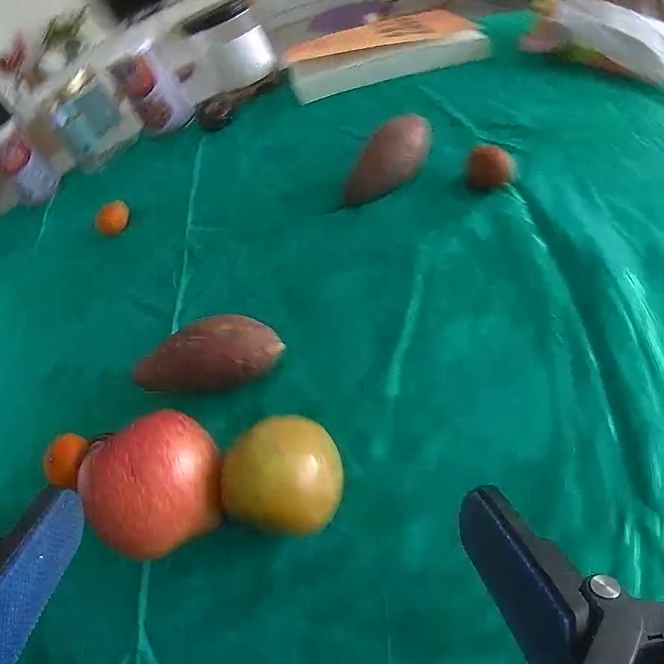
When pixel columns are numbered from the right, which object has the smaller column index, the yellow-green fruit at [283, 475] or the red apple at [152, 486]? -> the yellow-green fruit
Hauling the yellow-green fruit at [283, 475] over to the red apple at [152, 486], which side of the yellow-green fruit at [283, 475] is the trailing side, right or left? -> right
